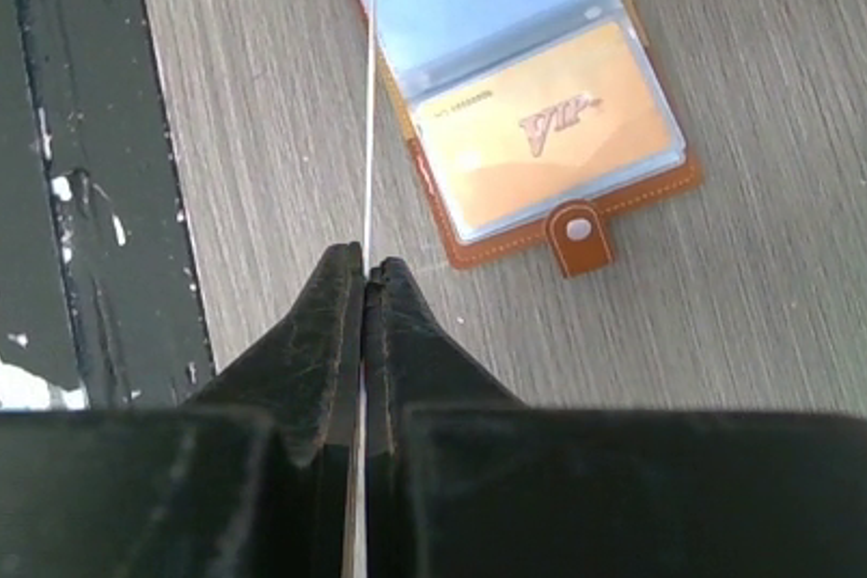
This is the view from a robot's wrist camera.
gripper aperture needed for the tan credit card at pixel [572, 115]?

Somewhere near 2.1 inches.

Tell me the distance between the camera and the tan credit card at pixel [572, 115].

Maybe 13.0 inches.

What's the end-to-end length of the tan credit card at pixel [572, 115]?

It's about 3.5 inches long.

